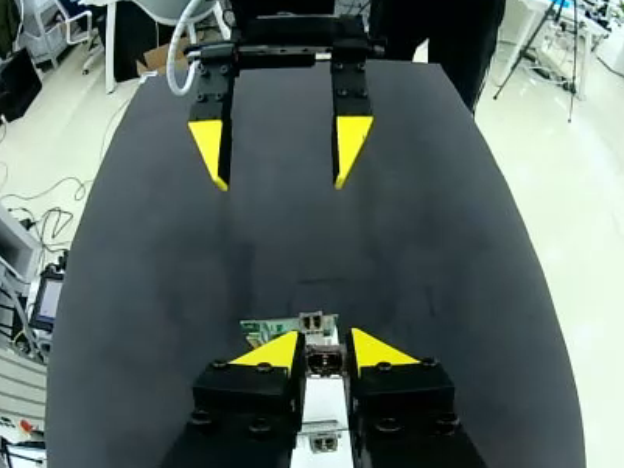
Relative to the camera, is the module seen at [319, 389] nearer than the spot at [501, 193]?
yes
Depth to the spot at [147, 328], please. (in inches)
13.8 inches
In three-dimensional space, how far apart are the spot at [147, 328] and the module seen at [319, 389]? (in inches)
8.4 inches
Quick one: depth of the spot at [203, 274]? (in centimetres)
38.7 centimetres
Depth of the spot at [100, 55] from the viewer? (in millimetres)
2296 millimetres
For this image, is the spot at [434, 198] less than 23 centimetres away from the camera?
no
